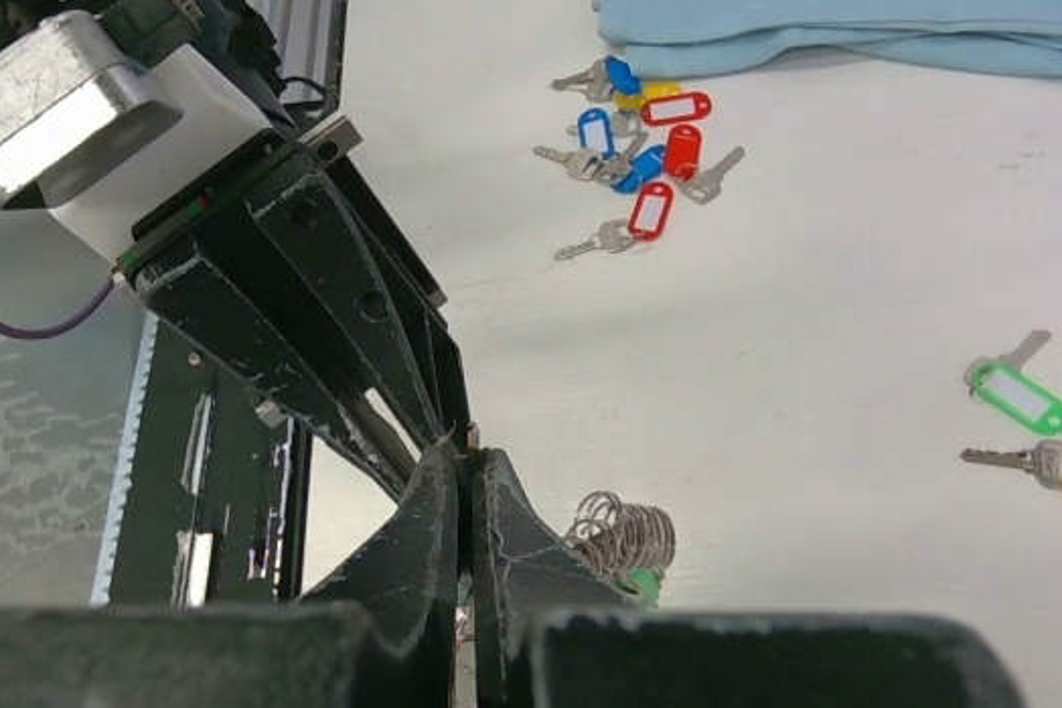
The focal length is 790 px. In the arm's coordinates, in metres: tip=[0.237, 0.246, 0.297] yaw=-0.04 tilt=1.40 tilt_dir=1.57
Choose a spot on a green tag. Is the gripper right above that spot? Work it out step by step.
Green tag: at (1028, 402)
Spot straight below the gripper: (603, 682)
Gap right in the picture: about 0.231 m
Gap up in the picture: about 0.127 m
Picture right, in the arm's axes = (cos(yaw), sin(yaw)) = (cos(-0.04), sin(-0.04)) = (0.999, -0.040)
Picture up, in the arm's axes = (-sin(yaw), cos(yaw)) = (0.040, 0.999)
Move = gap right * picture right + gap up * picture up = 0.231 * (0.999, -0.040) + 0.127 * (0.040, 0.999) = (0.236, 0.118) m
Goal = tip + move = (0.237, 0.246) + (0.236, 0.118) = (0.473, 0.364) m
Distance to move = sqrt(0.236^2 + 0.118^2) = 0.264 m
Lined up (within 0.02 m)? 0.264 >= 0.02, so no
